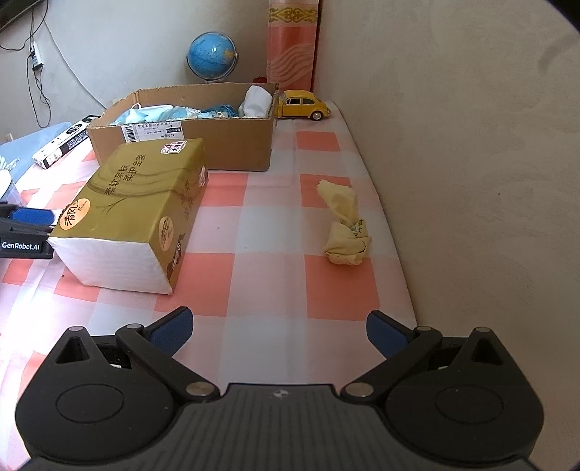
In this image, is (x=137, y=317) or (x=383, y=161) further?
(x=383, y=161)

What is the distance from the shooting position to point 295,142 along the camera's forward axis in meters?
0.340

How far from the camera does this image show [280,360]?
6.31 inches

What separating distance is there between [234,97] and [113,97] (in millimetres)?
1229

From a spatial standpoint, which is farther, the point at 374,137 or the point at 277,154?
the point at 277,154

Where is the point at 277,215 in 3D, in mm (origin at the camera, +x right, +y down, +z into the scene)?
(-5, -31, 245)

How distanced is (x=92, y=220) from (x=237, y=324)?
0.125m

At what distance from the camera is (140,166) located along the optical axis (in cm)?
19.2

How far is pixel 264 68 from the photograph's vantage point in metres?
1.032

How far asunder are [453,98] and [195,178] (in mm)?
215

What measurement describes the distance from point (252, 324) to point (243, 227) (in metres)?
0.091

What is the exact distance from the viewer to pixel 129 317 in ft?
0.566

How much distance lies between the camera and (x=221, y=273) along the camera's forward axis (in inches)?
7.95

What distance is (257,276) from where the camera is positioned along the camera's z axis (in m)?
0.201

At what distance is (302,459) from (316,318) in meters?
0.146

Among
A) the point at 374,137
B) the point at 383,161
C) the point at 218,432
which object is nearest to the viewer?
the point at 218,432

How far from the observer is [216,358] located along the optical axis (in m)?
0.159

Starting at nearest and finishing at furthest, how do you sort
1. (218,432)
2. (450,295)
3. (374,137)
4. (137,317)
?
1. (218,432)
2. (450,295)
3. (137,317)
4. (374,137)

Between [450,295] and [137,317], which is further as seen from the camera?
[137,317]

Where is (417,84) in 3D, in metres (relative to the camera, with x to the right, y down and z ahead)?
(0.115, -0.140, 0.177)

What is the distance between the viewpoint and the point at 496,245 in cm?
10.9

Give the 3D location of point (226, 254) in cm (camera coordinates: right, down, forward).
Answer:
(-4.5, 0.4, 21.4)

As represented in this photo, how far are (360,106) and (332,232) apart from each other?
23.2cm
